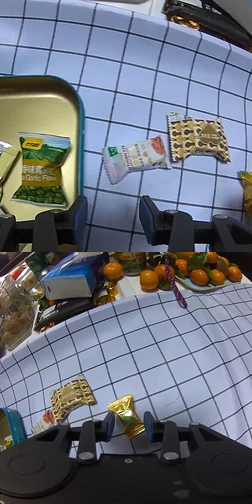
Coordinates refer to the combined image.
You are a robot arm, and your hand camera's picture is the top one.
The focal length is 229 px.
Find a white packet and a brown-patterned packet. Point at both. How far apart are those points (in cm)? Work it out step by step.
White packet: at (136, 158), depth ~ 20.7 cm
Brown-patterned packet: at (198, 139), depth ~ 21.0 cm
Gap in the image plane ~ 6.4 cm
Depth gap = 21.0 - 20.7 = 0.3 cm
Distance = sqrt(gap in the image plane**2 + depth gap**2) = sqrt(6.4**2 + 0.3**2) = 6.4 cm
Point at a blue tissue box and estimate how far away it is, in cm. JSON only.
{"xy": [239, 0], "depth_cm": 21.8}
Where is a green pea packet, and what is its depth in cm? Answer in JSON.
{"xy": [42, 171], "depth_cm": 18.6}
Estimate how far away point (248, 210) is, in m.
0.207
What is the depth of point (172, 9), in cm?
24.4
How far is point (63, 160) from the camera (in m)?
0.206
